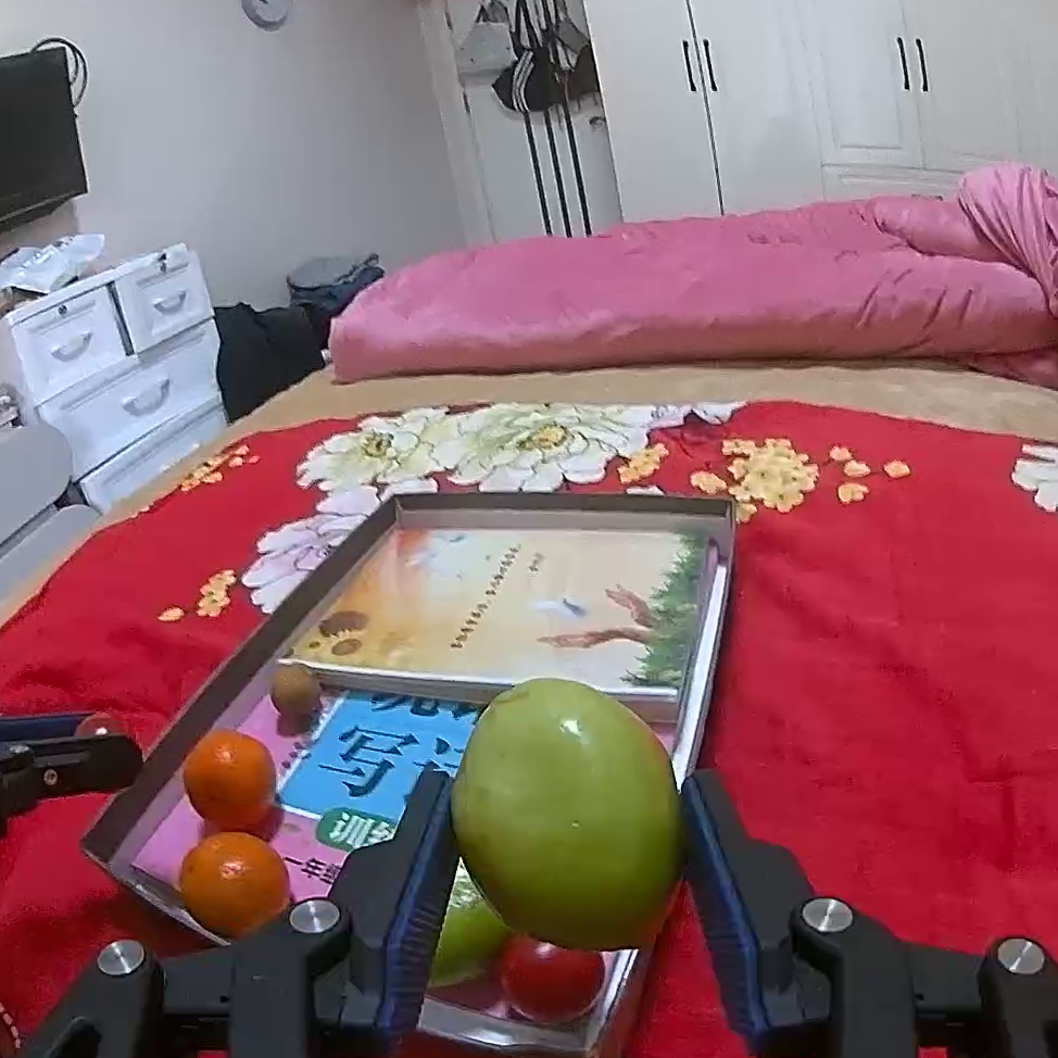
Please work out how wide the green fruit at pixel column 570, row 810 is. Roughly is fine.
Approx. 4 cm.
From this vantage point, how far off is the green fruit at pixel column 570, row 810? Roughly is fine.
Approx. 9 cm.
